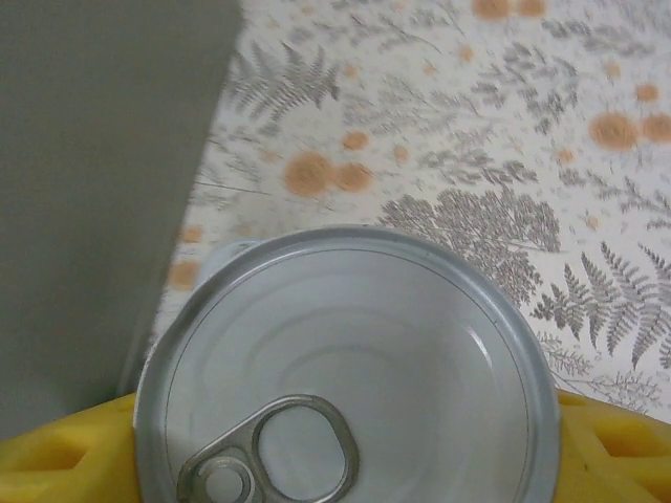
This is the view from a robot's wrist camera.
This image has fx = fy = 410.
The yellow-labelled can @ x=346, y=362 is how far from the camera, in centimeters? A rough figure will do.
7 cm

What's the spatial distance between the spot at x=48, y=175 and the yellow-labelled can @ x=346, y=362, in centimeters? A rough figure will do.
23 cm

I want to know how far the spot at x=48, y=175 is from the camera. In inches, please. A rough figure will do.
9 in

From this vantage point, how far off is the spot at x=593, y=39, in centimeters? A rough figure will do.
40 cm

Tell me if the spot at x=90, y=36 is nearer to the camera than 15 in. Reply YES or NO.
YES

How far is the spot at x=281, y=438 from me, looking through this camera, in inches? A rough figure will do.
3 in

